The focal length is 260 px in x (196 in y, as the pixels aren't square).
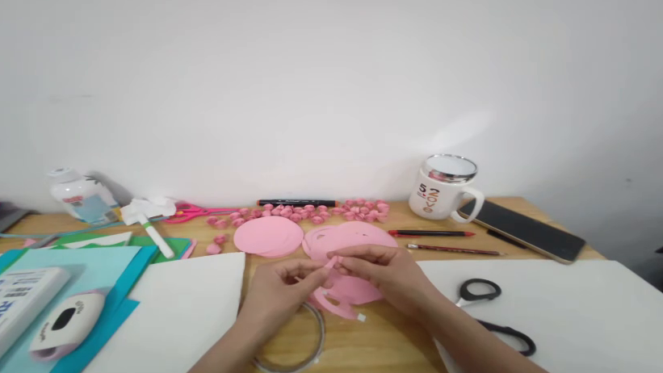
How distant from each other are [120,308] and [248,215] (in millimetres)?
215

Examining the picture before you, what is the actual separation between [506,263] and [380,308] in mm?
198

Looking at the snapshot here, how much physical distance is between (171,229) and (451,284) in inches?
17.02

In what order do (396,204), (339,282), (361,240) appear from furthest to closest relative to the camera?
(396,204) → (361,240) → (339,282)

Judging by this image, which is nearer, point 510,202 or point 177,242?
point 177,242

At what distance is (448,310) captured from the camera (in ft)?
0.926

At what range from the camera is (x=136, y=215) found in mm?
437

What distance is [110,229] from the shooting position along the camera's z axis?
41.7cm

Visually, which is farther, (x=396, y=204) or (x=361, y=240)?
(x=396, y=204)

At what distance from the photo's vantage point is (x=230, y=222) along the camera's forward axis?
442 millimetres

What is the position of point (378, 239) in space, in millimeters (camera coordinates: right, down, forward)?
(72, 109, 434)

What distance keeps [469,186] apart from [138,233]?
53.2cm

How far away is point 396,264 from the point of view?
0.318m

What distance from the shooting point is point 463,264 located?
1.282 ft

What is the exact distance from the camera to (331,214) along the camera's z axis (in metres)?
0.470

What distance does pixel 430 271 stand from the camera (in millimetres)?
380

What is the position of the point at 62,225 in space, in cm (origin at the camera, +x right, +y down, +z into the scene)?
(-47.8, 9.2, 43.7)

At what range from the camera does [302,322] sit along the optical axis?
1.063 feet

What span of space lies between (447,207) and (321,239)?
21.7cm

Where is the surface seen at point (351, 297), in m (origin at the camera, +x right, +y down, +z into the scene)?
(0.022, 0.183, 0.352)

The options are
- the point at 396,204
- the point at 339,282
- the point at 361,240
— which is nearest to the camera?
the point at 339,282

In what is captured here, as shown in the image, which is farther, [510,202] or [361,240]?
[510,202]

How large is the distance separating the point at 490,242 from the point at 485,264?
2.55 inches
